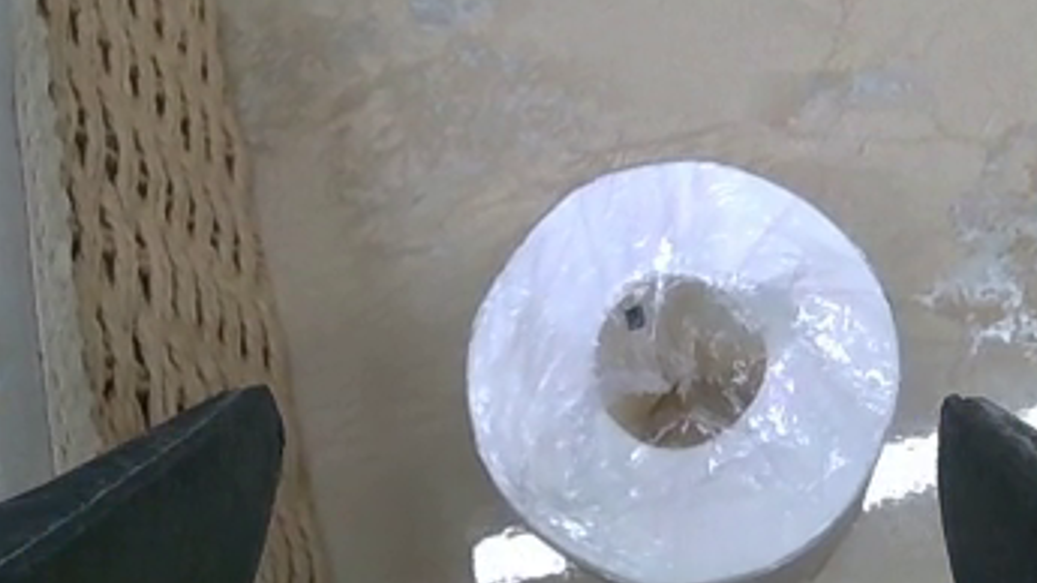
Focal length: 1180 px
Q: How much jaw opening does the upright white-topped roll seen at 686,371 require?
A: 9.6 cm
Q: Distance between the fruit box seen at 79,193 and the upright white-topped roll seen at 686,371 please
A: 14.8 cm
